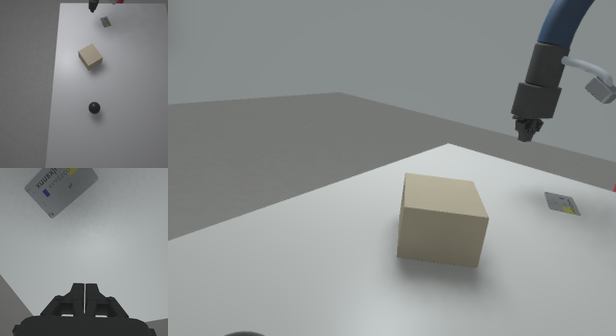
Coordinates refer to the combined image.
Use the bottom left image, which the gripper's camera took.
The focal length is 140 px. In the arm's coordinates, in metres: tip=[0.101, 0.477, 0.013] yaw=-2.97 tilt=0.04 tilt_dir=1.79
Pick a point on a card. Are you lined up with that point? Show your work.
Card: pixel (59, 187)
Where the gripper would land: (85, 243)
Error right in the picture ≈ -0.036 m
Error up in the picture ≈ 0.083 m
Picture right, in the arm's axes = (cos(yaw), sin(yaw)) = (cos(-2.97), sin(-2.97)) = (-0.985, -0.171)
Picture up, in the arm's axes = (-sin(yaw), cos(yaw)) = (0.171, -0.985)
Move = error right · picture right + error up · picture up = -0.036 · (-0.985, -0.171) + 0.083 · (0.171, -0.985) = (0.050, -0.076) m
Goal = tip + move = (0.101, 0.477) + (0.050, -0.076) = (0.151, 0.401) m
Distance to move = √(0.050² + (-0.076)²) = 0.091 m
Lined up (within 0.02 m)? 0.091 ≥ 0.02, so no
